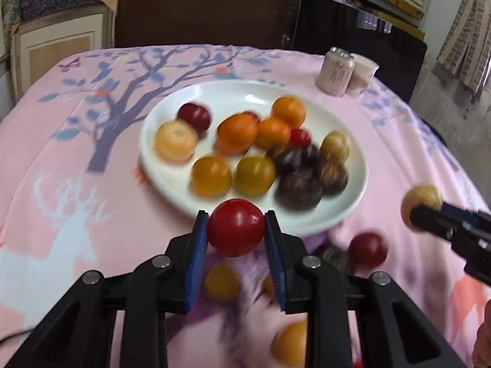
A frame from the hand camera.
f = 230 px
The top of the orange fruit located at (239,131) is 0.047 meters above the table.
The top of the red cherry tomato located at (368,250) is 0.034 meters above the table.
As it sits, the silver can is 0.083 meters tall.
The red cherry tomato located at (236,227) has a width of 0.029 meters.
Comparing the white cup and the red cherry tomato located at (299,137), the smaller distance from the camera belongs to the red cherry tomato.
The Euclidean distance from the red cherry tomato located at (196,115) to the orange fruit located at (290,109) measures 0.119 meters.
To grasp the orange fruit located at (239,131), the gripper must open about 0.042 meters.
